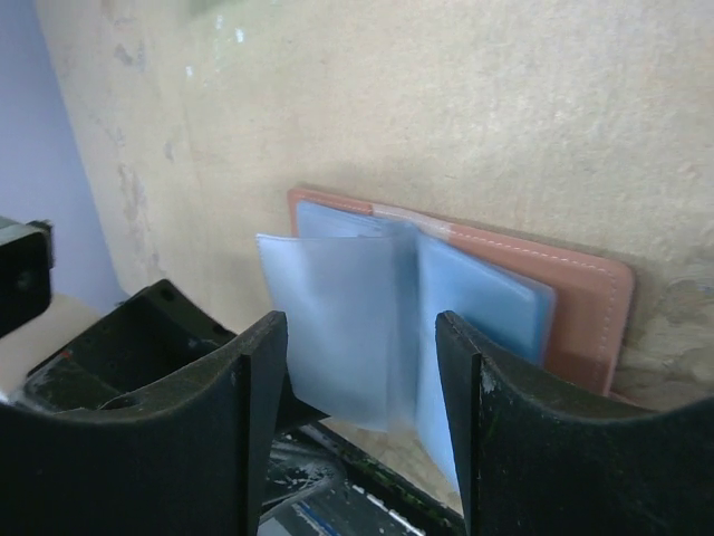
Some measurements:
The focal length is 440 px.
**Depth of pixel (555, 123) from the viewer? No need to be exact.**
12 centimetres.

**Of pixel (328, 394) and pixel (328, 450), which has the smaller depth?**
Pixel (328, 394).

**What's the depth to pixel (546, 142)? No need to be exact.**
12 centimetres.

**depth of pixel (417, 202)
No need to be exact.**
17 centimetres.

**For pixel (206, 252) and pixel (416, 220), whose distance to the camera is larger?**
Pixel (206, 252).

